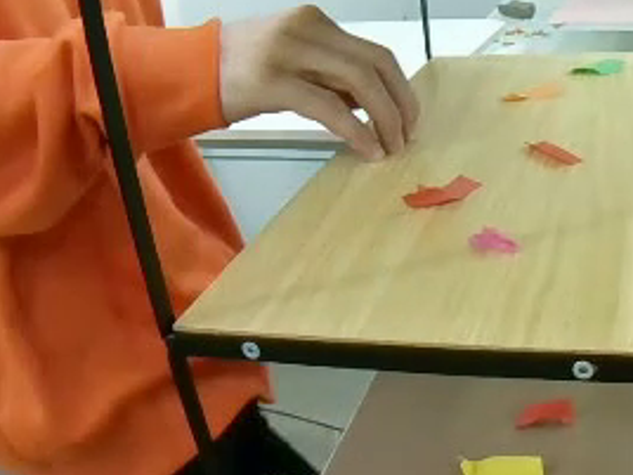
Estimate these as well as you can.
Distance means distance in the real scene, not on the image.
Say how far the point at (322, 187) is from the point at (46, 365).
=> 225 mm.
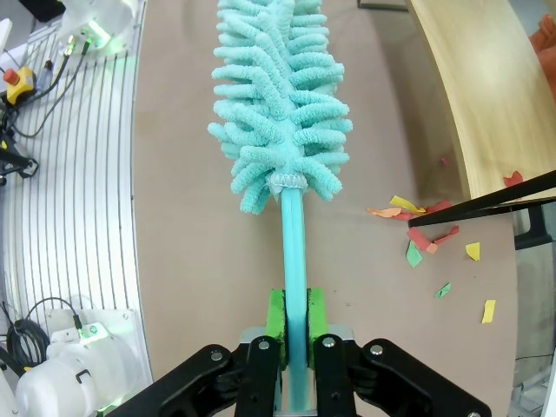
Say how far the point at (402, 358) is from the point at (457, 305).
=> 402 mm.
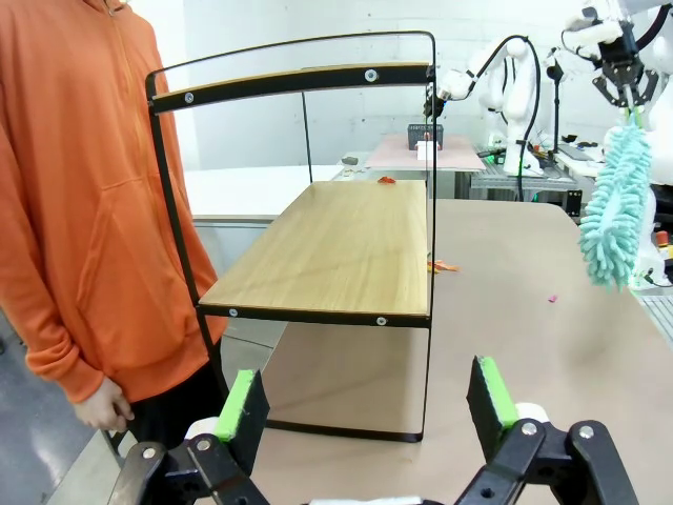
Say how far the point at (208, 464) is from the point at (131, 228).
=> 464 mm.
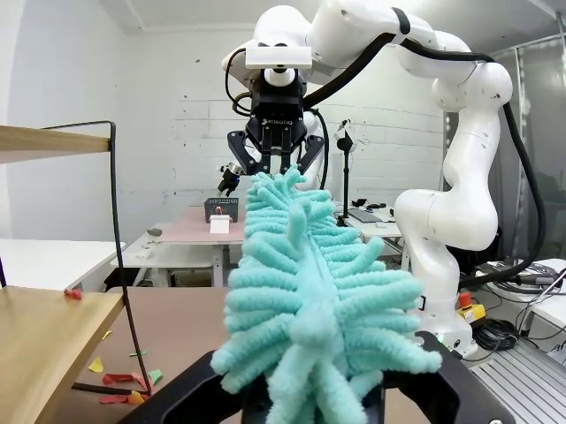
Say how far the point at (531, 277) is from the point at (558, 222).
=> 2100 mm.
